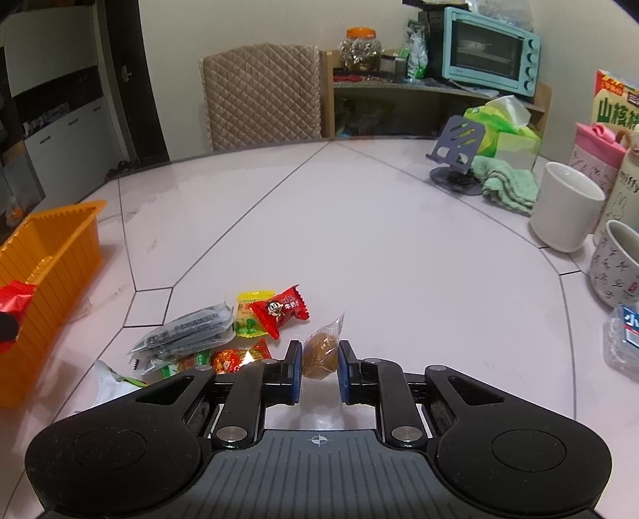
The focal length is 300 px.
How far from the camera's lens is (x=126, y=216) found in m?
0.372

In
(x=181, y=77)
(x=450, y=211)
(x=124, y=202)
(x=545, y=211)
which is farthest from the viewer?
(x=181, y=77)

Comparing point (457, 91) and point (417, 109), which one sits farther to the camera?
point (417, 109)

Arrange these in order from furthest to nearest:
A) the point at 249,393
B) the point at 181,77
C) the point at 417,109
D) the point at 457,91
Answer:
the point at 417,109, the point at 181,77, the point at 457,91, the point at 249,393

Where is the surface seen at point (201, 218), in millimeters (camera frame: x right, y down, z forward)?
(-146, -71, 345)

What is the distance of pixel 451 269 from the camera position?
10.30 inches

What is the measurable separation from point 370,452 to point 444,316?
0.642 ft

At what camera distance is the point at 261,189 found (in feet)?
1.260

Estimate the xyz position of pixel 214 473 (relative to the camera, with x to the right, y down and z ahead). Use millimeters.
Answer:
(-19, 37, 44)

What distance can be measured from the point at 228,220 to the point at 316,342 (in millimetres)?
244

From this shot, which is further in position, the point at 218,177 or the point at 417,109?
the point at 417,109

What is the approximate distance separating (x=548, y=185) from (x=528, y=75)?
3.447 feet

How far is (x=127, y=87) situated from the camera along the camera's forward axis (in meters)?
2.054

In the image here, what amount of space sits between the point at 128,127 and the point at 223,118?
7.703 feet

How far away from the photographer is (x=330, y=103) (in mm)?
817

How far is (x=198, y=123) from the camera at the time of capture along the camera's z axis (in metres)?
1.162

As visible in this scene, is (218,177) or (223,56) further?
(223,56)

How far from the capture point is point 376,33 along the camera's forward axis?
906 millimetres

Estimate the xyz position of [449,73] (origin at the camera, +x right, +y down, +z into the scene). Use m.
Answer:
(0.465, -0.725, 0.809)

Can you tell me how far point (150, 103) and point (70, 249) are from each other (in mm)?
2953

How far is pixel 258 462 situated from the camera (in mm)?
48

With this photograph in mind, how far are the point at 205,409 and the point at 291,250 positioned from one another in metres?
0.226

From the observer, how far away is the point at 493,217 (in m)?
0.322
